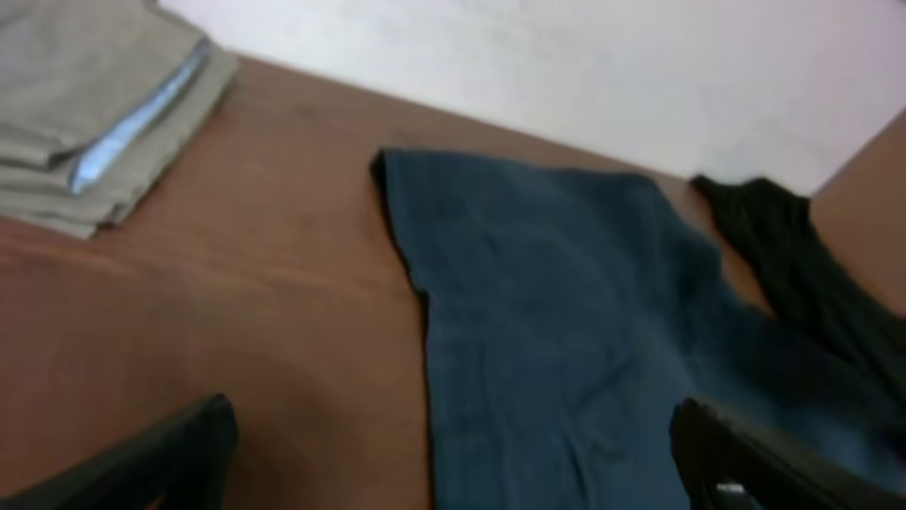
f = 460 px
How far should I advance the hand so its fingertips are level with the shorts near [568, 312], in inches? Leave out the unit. 10.8
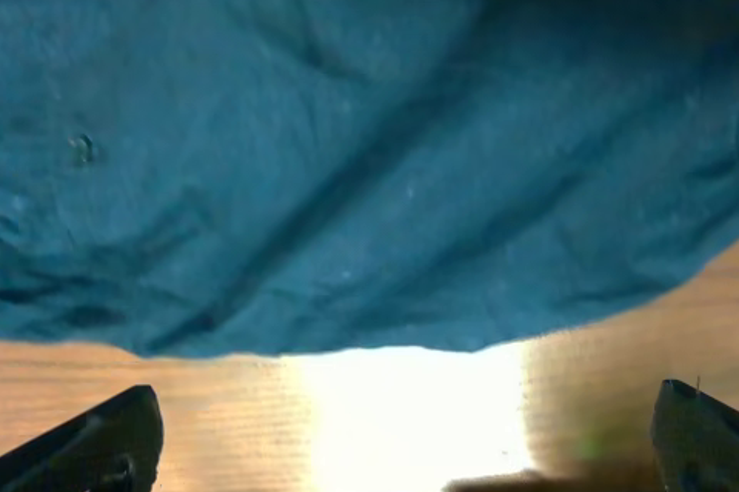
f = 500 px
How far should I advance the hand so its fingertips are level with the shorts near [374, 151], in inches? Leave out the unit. 6.8
